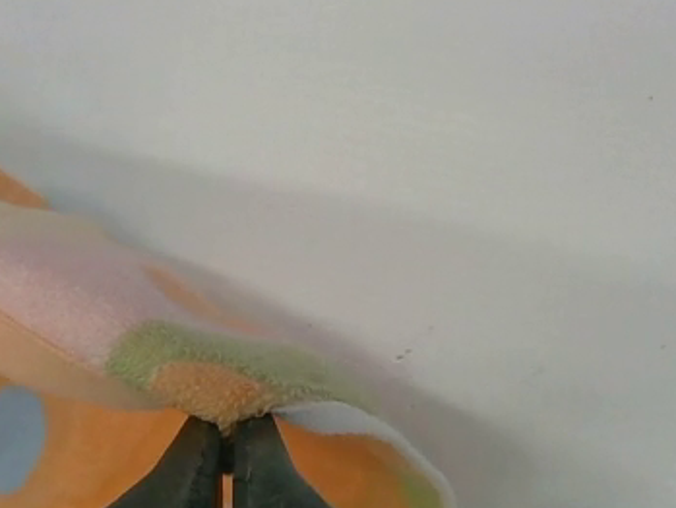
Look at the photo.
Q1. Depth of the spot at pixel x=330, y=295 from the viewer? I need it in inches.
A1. 11

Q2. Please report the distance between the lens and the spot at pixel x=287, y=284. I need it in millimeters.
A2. 282

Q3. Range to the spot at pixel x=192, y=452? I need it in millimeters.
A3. 109

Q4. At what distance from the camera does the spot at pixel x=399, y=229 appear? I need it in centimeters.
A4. 27

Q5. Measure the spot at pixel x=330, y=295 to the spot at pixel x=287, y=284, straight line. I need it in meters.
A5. 0.02

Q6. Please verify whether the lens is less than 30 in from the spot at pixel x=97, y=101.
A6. Yep.

